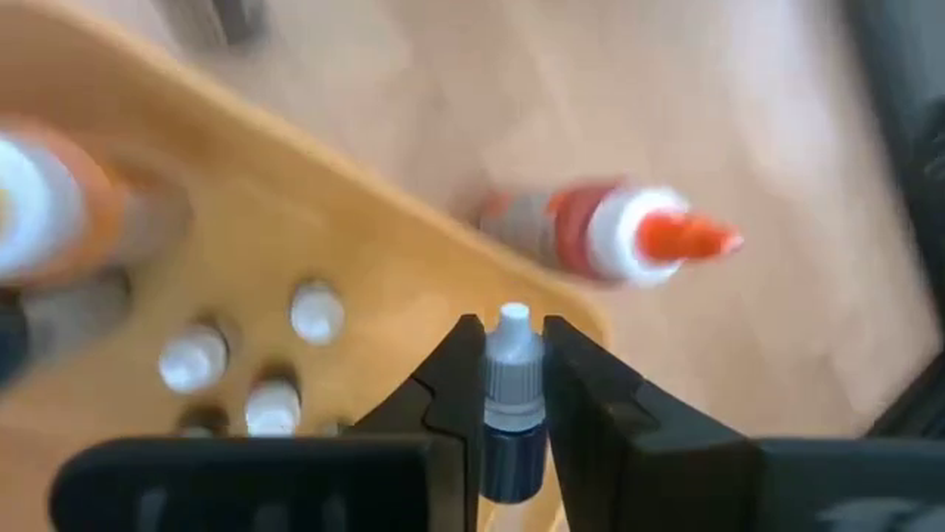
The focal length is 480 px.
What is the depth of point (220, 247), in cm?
18.7
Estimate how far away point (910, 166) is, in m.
0.303
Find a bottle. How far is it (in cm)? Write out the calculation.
Location: (609, 231)
Edge pixels: (604, 282), (615, 183)
Size in pixels = √((615 - 604)² + (282 - 183)²) = 100 px
Real size ≈ 3.1 cm
Depth = focal length · real size / size in pixels = 480 · 3.1 / 100 = 14.9 cm
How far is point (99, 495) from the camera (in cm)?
3.5
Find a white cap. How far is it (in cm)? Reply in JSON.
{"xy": [192, 364], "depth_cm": 15.0}
